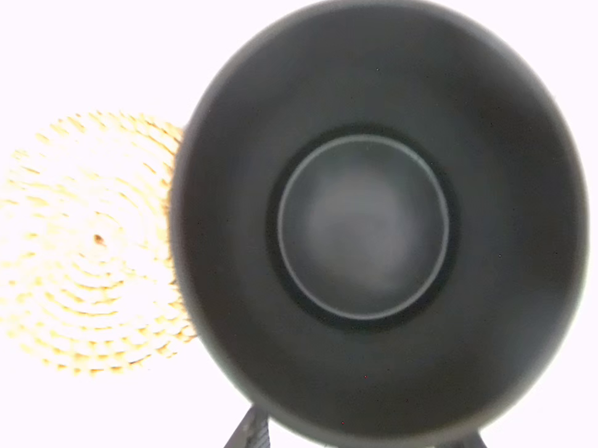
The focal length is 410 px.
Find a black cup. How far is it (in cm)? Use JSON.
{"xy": [436, 215], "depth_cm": 16.4}
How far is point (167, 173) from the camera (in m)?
0.18
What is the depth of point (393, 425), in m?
0.08
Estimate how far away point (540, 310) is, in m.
0.09
